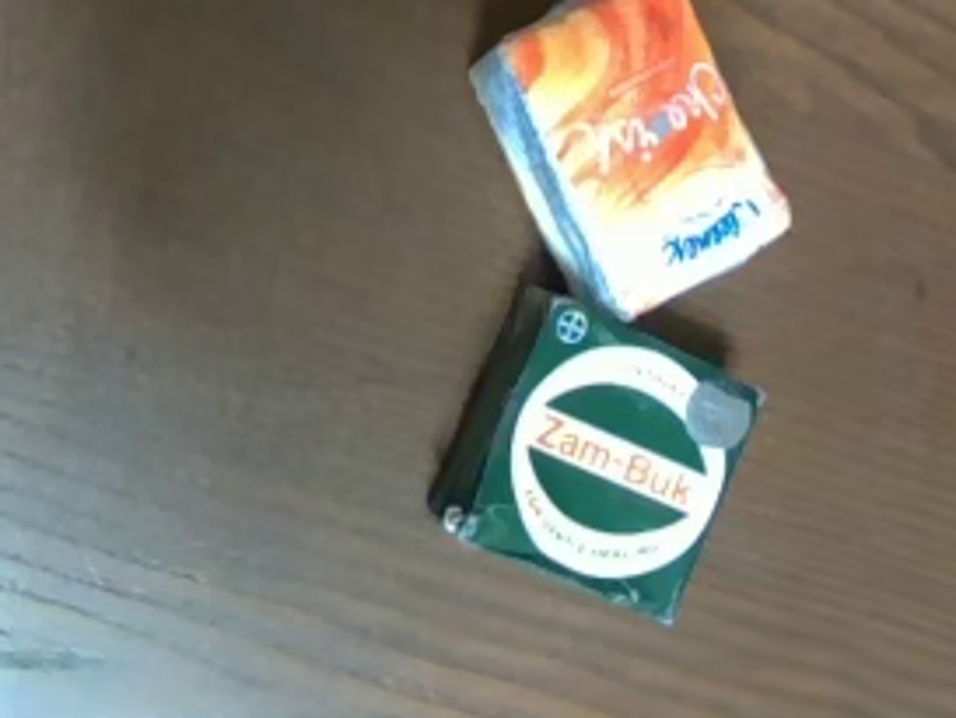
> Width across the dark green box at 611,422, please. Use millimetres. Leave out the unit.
66
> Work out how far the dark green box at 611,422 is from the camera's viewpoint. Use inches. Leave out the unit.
10.8
